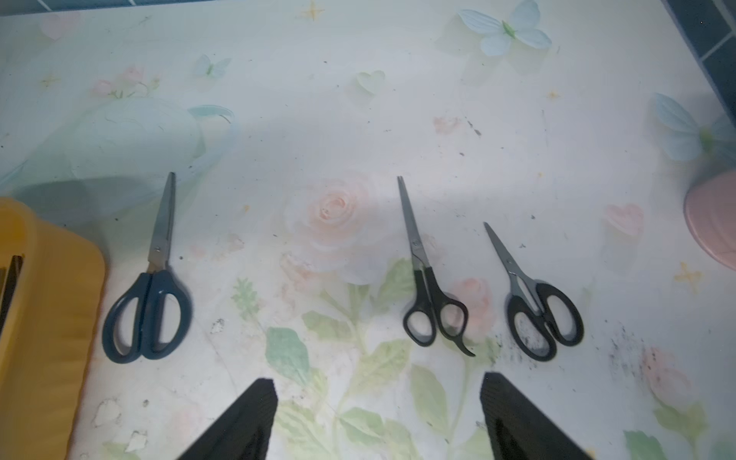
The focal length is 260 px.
**Question:** Give the along-axis distance from the fingertip plane to the blue-handled scissors at [154, 283]. [mm] Just the number.
**Answer:** 125

**Question:** how much to nudge the hand left or right for the long black scissors at [433, 299]
[mm] Just the number. Count left as positive.
**Answer:** -54

**Question:** Along the gripper's forward direction, how far do the fingertips have left to the long black scissors at [433, 299]? [mm] Just the number.
**Answer:** 117

**Question:** Does the blue-handled scissors at [154, 283] appear on the left or right relative to the tool tip?
**Answer:** left

